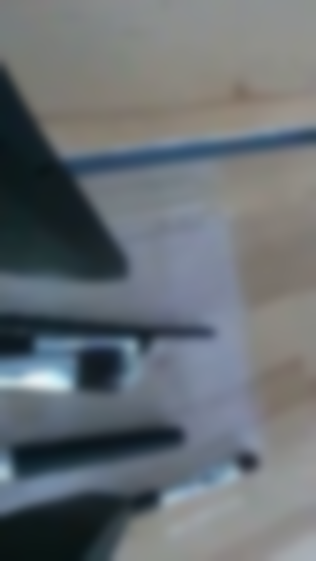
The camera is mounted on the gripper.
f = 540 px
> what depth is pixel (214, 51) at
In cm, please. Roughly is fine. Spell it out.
Twenty-four centimetres.
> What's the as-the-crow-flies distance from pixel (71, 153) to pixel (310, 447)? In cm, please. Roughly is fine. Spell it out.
Eighteen centimetres.
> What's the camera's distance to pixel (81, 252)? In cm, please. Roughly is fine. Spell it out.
Nine centimetres.
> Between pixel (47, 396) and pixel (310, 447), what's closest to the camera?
Pixel (47, 396).
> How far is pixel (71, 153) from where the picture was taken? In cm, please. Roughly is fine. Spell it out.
Twenty-two centimetres.
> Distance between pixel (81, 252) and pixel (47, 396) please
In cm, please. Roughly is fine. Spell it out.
Fourteen centimetres.
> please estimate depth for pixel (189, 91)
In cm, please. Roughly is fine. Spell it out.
Twenty-three centimetres.
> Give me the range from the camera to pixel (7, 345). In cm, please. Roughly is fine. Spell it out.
Twenty centimetres.
